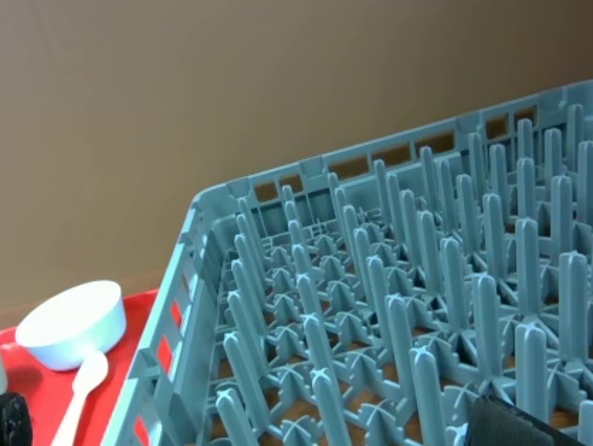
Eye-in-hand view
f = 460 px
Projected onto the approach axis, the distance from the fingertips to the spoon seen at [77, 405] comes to 9.6in.
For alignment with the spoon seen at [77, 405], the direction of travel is left.
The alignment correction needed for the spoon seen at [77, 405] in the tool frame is 6.2in to the left and 9.1in down.
